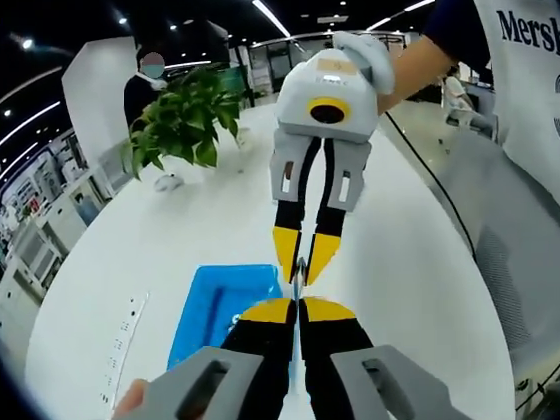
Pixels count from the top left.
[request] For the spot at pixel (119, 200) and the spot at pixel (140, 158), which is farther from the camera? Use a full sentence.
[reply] Checking the spot at pixel (119, 200) against the spot at pixel (140, 158), the farther from the camera turns out to be the spot at pixel (119, 200).
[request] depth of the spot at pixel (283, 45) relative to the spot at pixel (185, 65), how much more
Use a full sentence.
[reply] Relative to the camera, the spot at pixel (283, 45) is deeper than the spot at pixel (185, 65) by 39.4 inches.
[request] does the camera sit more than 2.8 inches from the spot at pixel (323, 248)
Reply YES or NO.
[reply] YES
